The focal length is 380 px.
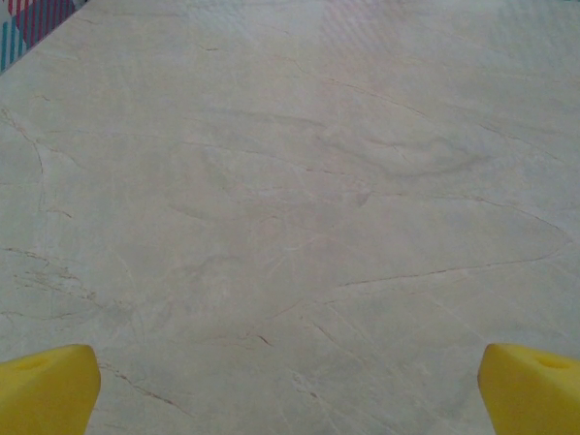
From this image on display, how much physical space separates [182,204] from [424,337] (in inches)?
5.05

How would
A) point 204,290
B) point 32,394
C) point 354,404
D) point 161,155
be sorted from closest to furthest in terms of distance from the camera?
point 32,394, point 354,404, point 204,290, point 161,155

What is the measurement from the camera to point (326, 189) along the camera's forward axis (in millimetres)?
202

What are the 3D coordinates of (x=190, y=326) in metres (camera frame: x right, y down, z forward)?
(-0.040, 0.044, 0.153)

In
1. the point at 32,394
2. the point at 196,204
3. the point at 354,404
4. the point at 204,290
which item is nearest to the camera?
the point at 32,394

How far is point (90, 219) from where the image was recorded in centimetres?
18.6

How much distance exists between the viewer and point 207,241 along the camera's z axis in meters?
0.179

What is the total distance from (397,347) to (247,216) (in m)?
0.091

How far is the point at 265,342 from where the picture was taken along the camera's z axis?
0.150m

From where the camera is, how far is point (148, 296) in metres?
0.161

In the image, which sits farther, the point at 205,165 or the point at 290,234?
the point at 205,165

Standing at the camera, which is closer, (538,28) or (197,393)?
(197,393)

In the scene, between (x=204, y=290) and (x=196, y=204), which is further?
(x=196, y=204)

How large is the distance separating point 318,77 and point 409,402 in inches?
8.35

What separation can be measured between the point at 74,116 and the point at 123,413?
184 mm

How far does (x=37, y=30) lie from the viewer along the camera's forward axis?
1.197 ft

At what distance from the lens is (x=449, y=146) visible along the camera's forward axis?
225 millimetres

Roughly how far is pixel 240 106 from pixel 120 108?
0.250 feet

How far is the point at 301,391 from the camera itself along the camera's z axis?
0.456 ft

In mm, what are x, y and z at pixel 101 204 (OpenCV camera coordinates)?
(-96, -6, 192)

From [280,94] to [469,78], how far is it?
0.136 m

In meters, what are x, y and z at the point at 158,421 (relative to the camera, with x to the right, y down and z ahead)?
(-0.046, 0.072, 0.131)

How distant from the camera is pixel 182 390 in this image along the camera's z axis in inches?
5.42
